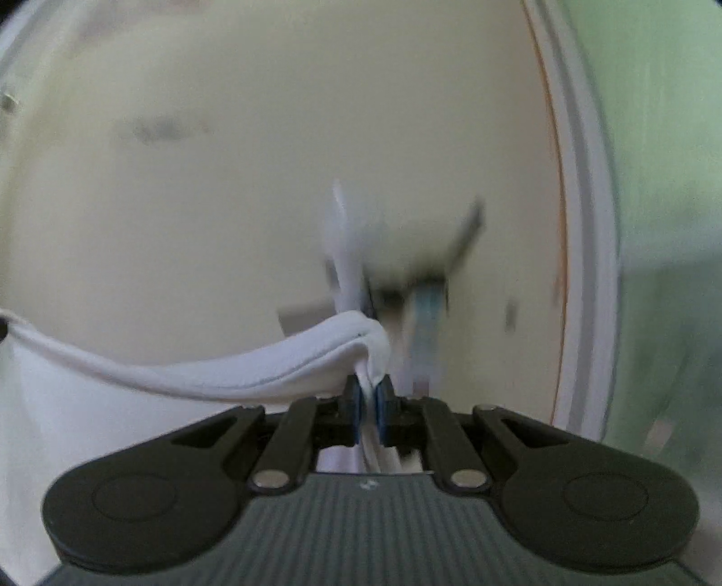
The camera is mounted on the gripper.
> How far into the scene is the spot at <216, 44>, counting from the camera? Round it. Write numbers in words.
Fifty centimetres
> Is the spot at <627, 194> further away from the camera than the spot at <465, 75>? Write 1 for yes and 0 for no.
0
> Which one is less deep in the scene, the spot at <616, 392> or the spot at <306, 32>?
The spot at <616, 392>
